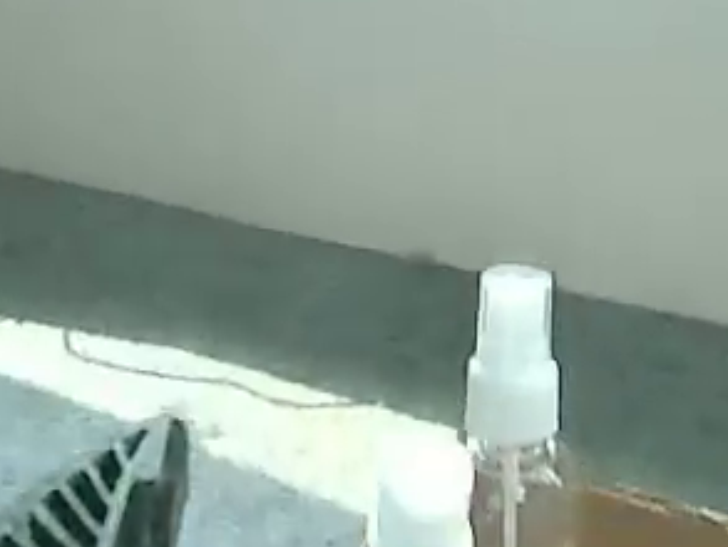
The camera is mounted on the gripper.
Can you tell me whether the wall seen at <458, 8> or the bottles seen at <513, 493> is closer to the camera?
the bottles

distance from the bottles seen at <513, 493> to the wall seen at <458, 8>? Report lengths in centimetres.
25.3 cm

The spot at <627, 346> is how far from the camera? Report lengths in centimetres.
48.3 cm

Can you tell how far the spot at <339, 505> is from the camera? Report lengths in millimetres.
411 mm

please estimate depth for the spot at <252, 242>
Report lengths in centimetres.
57.6 cm

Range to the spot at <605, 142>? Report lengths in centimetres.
47.7 cm

